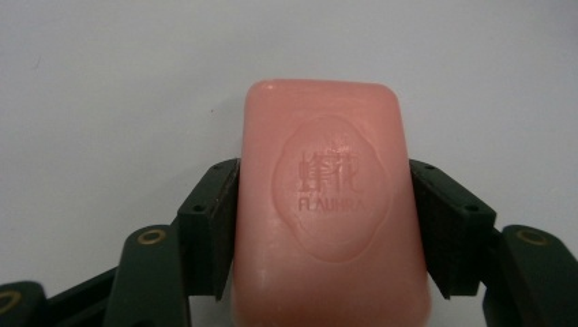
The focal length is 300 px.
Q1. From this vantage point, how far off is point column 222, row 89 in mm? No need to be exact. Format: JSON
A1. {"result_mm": 128}

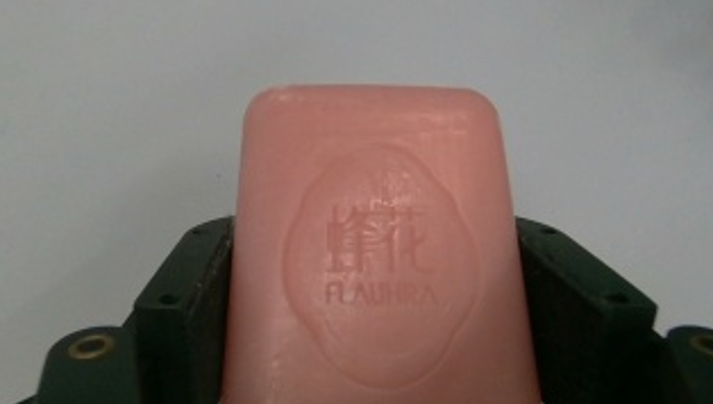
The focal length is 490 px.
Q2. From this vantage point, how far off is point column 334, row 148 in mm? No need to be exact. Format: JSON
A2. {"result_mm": 79}

